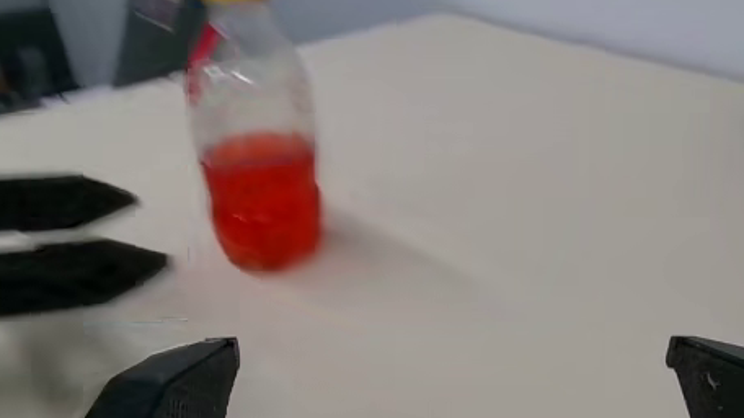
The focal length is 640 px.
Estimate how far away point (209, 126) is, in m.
0.313
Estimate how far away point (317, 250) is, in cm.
38.9
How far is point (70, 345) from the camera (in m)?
0.319
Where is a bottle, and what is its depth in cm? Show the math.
Pixel: (255, 133)
Edges: (192, 124), (311, 107)
Size in pixels = sqrt((311 - 192)^2 + (124 - 107)^2) = 120 px
Physical size ≈ 6.4 cm
Distance from the camera = focal length * physical size / size in pixels = 640 * 6.4 / 120 = 34.1 cm
